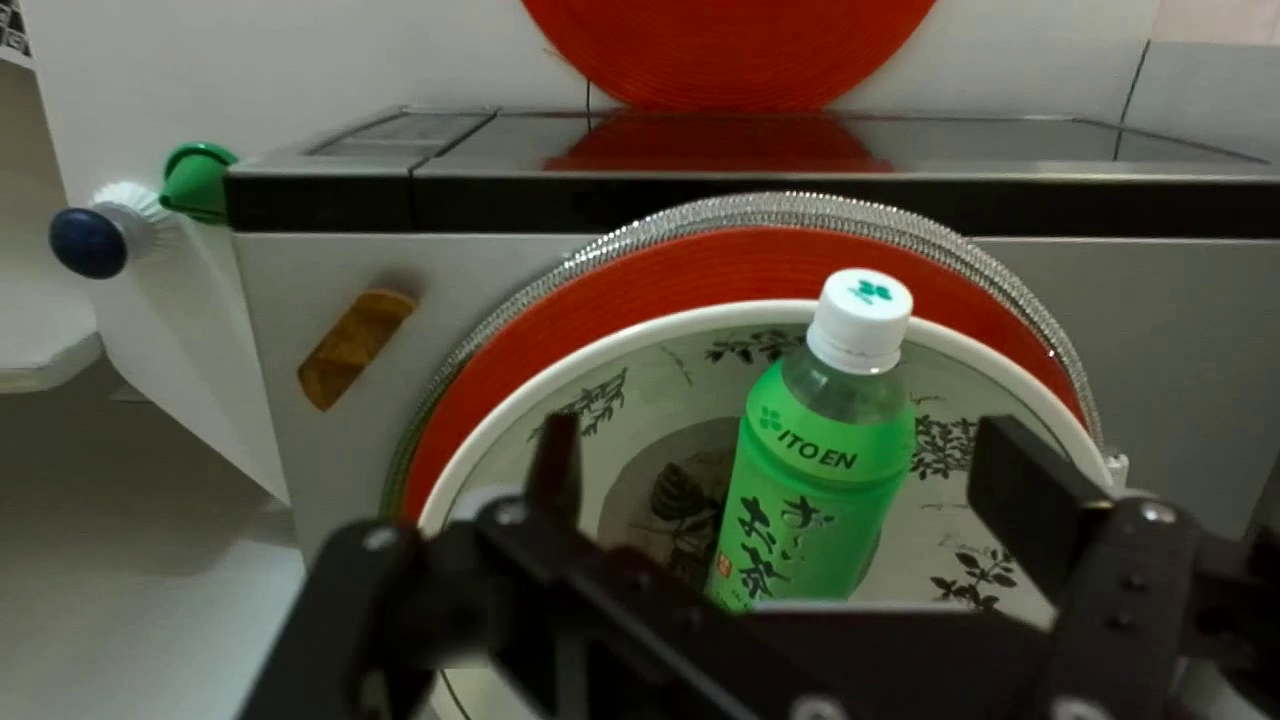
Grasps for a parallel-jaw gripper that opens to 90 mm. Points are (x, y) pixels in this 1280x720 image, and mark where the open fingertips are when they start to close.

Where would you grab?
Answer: [[319, 307], [396, 367]]

